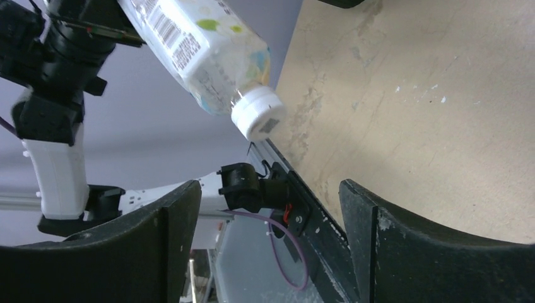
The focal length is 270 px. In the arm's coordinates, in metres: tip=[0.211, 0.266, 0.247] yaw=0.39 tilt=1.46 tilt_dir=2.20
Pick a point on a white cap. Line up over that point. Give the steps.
White cap: at (257, 117)
Where the gripper would land: (511, 216)
Offset right in the picture ≈ 0.016 m (measured parallel to the ground, though from here the point appears left of the landing spot)
Offset up in the picture ≈ 0.030 m
Picture right, in the arm's axes = (cos(yaw), sin(yaw)) = (cos(0.39), sin(0.39)) = (0.925, 0.380)
Picture up, in the arm's axes = (-sin(yaw), cos(yaw)) = (-0.380, 0.925)
Move = offset right × picture right + offset up × picture up = 0.016 × (0.925, 0.380) + 0.030 × (-0.380, 0.925) = (0.003, 0.034) m
Goal = tip + move = (0.211, 0.266) + (0.003, 0.034) = (0.214, 0.300) m
Distance to move = √(0.003² + 0.034²) = 0.034 m
Already lined up (within 0.02 m)? 0.034 ≥ 0.02, so no
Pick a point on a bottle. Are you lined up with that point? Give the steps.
Bottle: at (209, 48)
Where the gripper would land: (511, 216)
Offset right in the picture ≈ 0.007 m (measured parallel to the ground, though from here the point appears left of the landing spot)
Offset up in the picture ≈ 0.075 m
Picture right, in the arm's axes = (cos(yaw), sin(yaw)) = (cos(0.39), sin(0.39)) = (0.925, 0.380)
Picture up, in the arm's axes = (-sin(yaw), cos(yaw)) = (-0.380, 0.925)
Move = offset right × picture right + offset up × picture up = 0.007 × (0.925, 0.380) + 0.075 × (-0.380, 0.925) = (-0.022, 0.072) m
Goal = tip + move = (0.211, 0.266) + (-0.022, 0.072) = (0.189, 0.338) m
Distance to move = √((-0.022)² + 0.072²) = 0.075 m
Lined up (within 0.02 m)? 0.075 ≥ 0.02, so no
